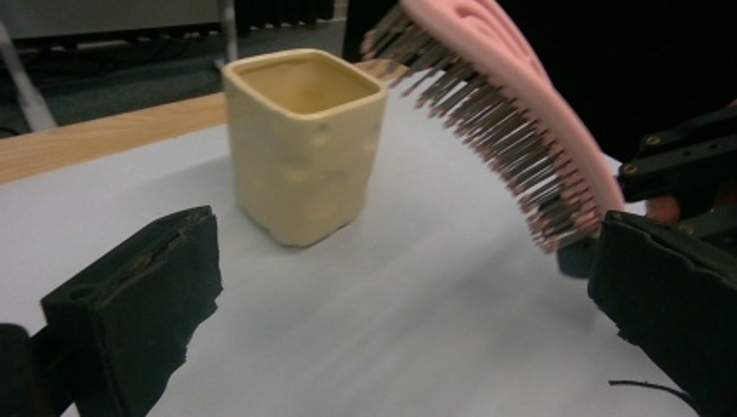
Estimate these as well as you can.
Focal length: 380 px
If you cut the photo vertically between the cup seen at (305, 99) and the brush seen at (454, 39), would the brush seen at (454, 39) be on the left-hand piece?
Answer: No
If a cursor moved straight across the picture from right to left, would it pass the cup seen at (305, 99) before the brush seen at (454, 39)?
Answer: No
